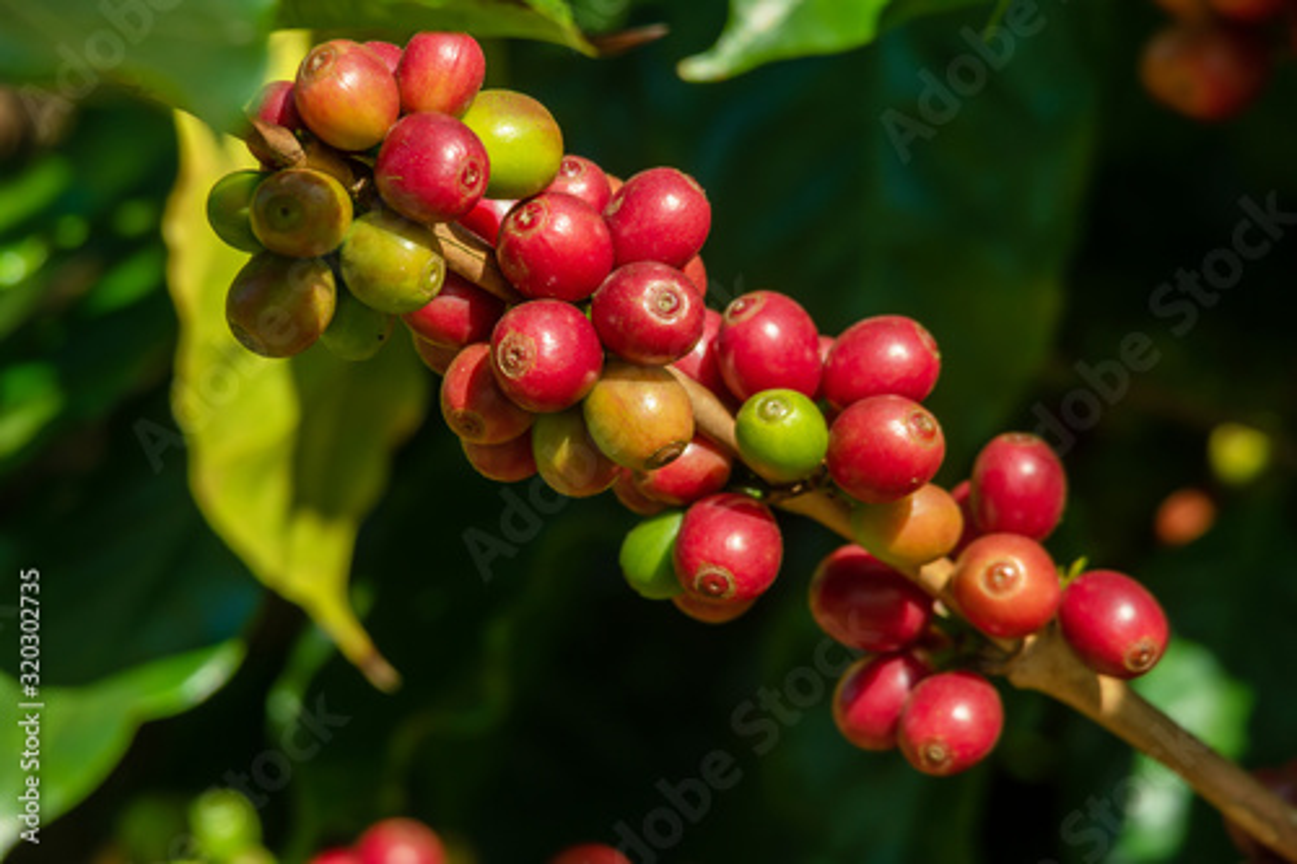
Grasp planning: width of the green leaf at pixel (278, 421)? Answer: 35 millimetres
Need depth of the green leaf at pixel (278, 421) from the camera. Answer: 319 millimetres
